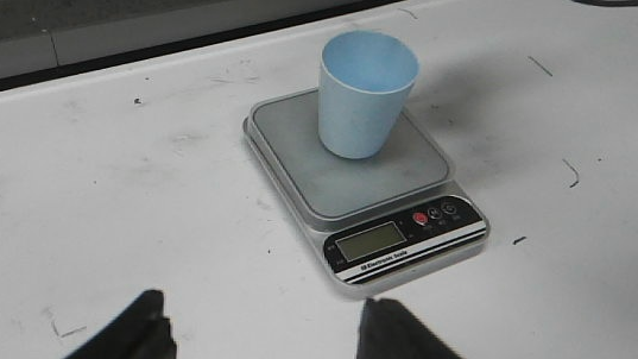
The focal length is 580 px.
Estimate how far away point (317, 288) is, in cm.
44.8
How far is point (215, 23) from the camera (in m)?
0.630
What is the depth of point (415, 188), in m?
0.477
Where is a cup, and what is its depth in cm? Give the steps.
Pixel: (367, 73)
Edges: (329, 149), (383, 34)
Span in pixels = √((383 − 329)² + (149 − 34)²) = 127 px
Real span ≈ 10.0 cm
Depth = focal length × real span ÷ span in pixels = 580 × 10.0 ÷ 127 = 45.7 cm
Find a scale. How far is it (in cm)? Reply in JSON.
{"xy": [386, 220], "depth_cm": 46.9}
